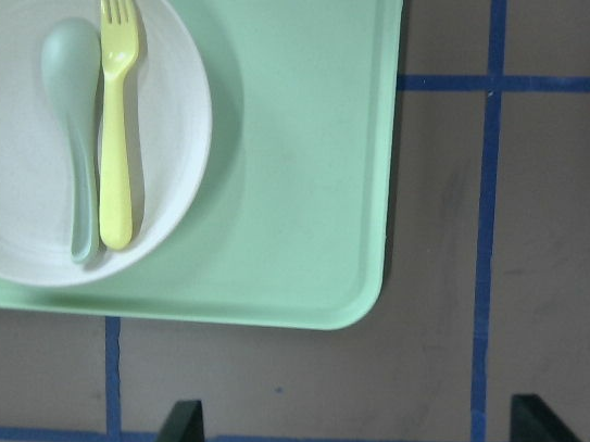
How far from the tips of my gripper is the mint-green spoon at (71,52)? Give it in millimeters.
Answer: Something like 265 millimeters.
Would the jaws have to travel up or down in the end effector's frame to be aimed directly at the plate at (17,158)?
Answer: To aim directly at the plate at (17,158), the end effector must shift, in its own frame, up.
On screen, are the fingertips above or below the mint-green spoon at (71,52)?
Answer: The fingertips appear below the mint-green spoon at (71,52) in the image.
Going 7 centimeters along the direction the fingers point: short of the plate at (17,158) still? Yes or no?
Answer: yes
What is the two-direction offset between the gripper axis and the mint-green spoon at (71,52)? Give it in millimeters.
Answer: Shift 159 millimeters to the left and 147 millimeters up.
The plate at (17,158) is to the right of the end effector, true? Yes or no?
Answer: no
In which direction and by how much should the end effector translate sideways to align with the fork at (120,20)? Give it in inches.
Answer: Around 5.2 inches to the left.
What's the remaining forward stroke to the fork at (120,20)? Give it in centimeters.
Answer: Approximately 16.3 centimeters.
